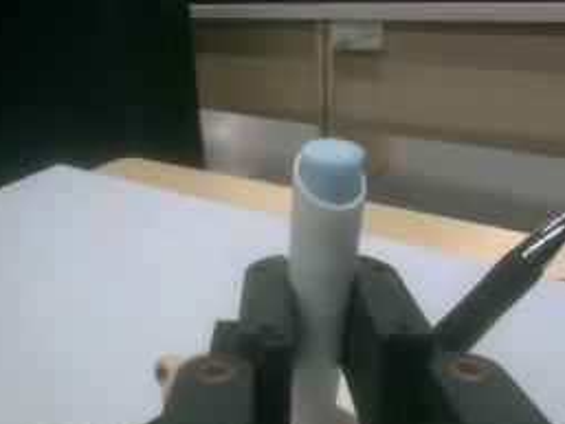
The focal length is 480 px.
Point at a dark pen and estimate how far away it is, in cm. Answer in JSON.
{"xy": [515, 273], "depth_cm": 13.2}
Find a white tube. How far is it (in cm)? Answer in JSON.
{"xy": [328, 183], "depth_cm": 8.3}
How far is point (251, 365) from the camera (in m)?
0.07
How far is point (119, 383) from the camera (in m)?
0.26
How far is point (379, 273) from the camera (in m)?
0.10
